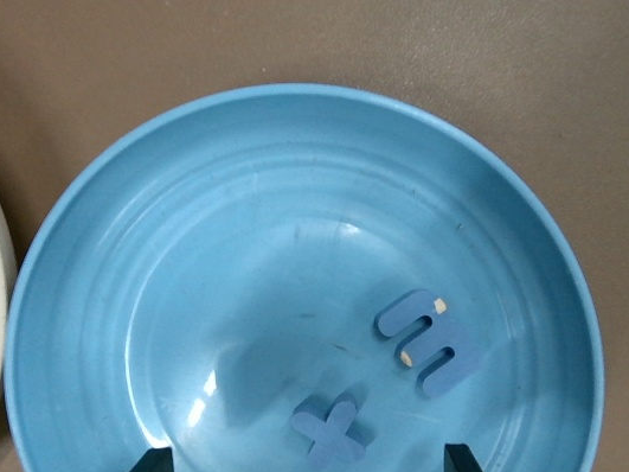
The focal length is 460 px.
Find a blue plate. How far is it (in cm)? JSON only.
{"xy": [100, 236], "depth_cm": 15.9}
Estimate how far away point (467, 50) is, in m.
0.159
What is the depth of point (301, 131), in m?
0.152
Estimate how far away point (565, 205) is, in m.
0.164
